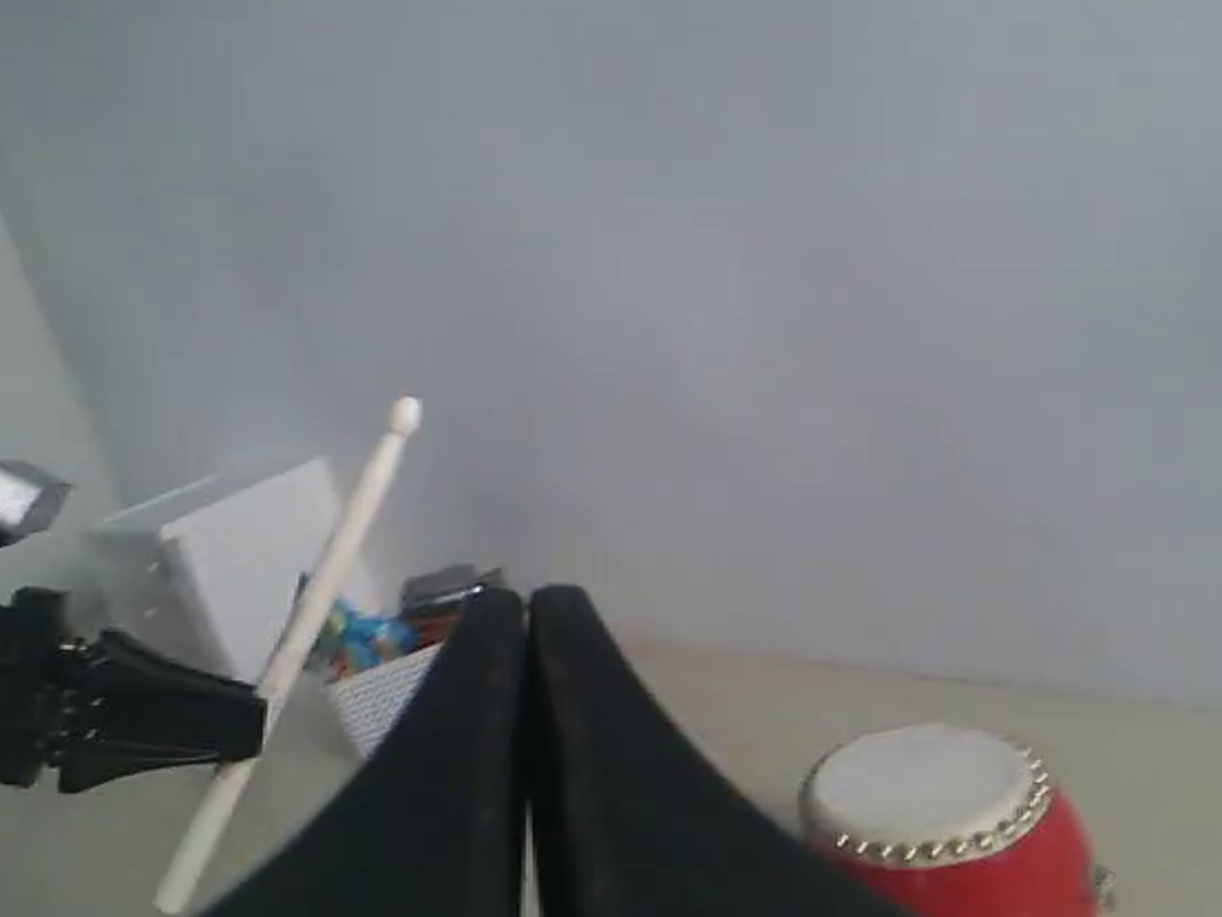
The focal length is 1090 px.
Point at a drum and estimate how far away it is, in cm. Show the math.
Position in the image: (949, 818)
Edges: (805, 831), (1083, 831)
Span in the image = 1083 - 805 = 278 px
Actual span ≈ 13.2 cm
Distance from the camera = focal length × actual span / span in the image = 1090 × 13.2 / 278 = 51.8 cm
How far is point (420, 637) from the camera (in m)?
1.074
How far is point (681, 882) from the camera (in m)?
0.066
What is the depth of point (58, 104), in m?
1.702
